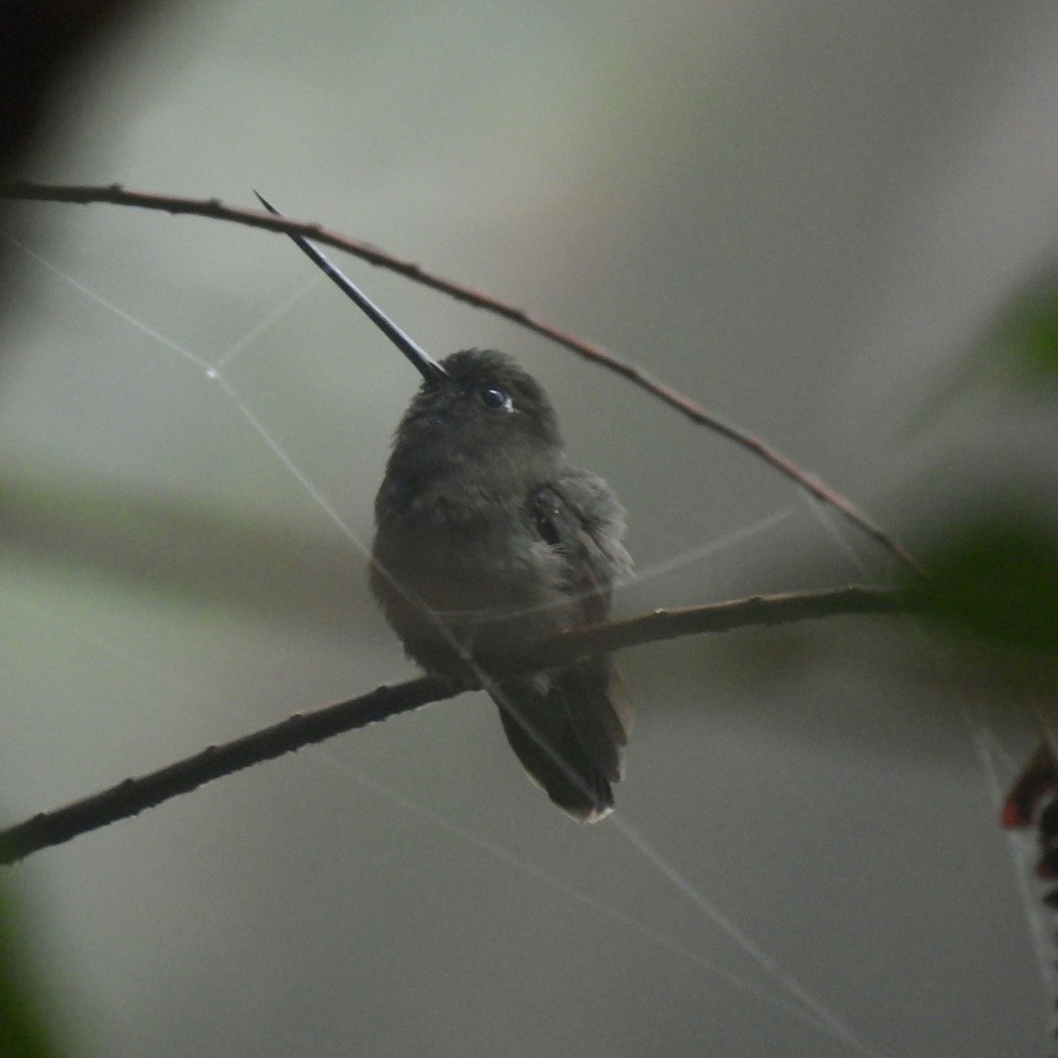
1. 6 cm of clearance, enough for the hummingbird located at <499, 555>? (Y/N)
Y.
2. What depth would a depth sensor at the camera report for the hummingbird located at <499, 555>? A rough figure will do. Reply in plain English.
The hummingbird located at <499, 555> sits about 24 cm away.
